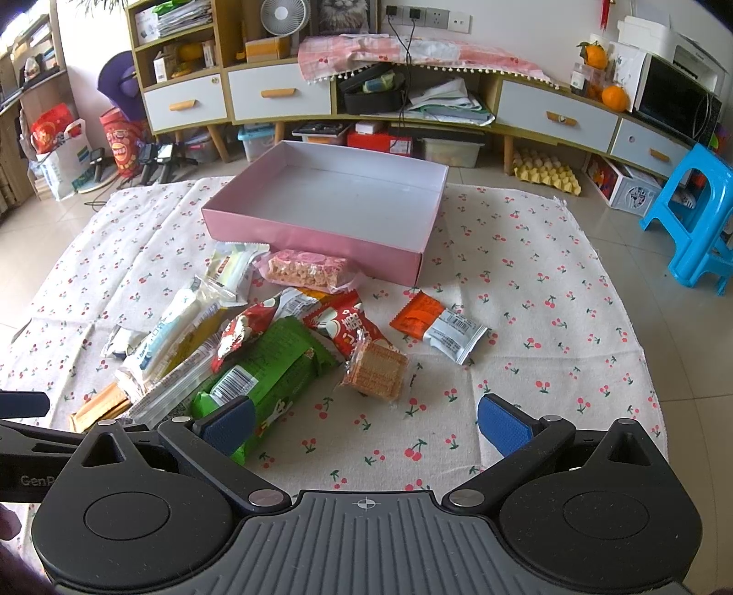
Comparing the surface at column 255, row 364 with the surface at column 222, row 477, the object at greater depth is the surface at column 255, row 364.
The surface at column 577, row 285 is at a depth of 32cm.
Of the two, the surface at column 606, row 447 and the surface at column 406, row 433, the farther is the surface at column 406, row 433.
